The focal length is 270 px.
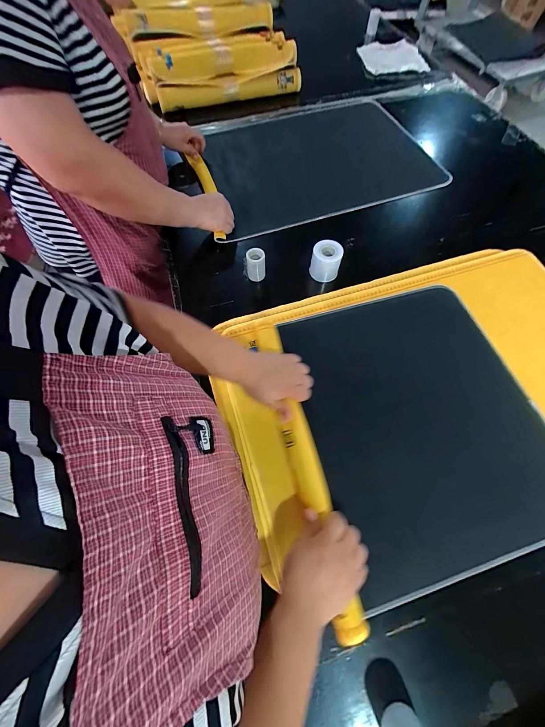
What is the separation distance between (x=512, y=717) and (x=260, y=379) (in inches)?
22.20

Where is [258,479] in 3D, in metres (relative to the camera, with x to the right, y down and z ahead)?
(-0.024, 0.200, 0.455)

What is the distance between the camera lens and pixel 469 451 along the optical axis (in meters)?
0.486

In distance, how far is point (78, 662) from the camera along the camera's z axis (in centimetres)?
13.2

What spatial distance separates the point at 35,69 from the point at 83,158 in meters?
0.094

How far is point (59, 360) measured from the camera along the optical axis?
0.188m

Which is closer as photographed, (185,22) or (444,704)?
(444,704)

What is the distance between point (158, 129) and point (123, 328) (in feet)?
2.565

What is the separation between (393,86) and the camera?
977 millimetres

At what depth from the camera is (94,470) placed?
0.175 meters

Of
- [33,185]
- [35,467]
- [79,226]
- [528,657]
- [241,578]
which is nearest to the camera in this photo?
[35,467]

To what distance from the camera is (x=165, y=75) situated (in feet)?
2.962

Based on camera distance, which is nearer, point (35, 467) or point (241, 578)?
point (35, 467)

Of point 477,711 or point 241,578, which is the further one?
point 477,711

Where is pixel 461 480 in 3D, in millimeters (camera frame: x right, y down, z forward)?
(336, 209, 473)

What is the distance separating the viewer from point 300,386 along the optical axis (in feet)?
1.495

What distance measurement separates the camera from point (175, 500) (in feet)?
0.696

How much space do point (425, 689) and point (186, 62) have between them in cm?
162.8

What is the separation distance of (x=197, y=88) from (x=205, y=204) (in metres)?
0.639

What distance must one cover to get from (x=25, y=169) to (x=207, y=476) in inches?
25.09

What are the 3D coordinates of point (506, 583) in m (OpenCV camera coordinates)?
(0.360, 0.338, 0.407)

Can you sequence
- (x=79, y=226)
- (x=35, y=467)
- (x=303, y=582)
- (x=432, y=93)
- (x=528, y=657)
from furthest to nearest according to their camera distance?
1. (x=432, y=93)
2. (x=79, y=226)
3. (x=528, y=657)
4. (x=303, y=582)
5. (x=35, y=467)

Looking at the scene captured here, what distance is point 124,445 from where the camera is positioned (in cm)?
19.4
